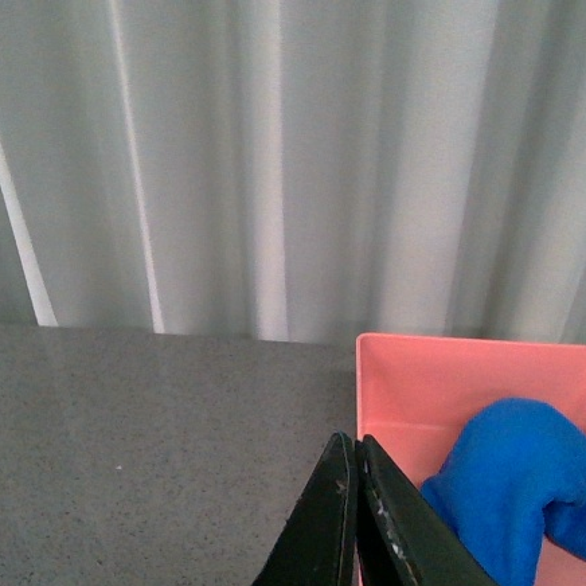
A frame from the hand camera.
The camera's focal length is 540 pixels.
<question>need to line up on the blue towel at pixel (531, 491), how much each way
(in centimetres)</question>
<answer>Just 15.9 centimetres right and 22.0 centimetres down.</answer>
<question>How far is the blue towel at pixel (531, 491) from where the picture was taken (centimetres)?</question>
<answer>It's 37.9 centimetres away.</answer>
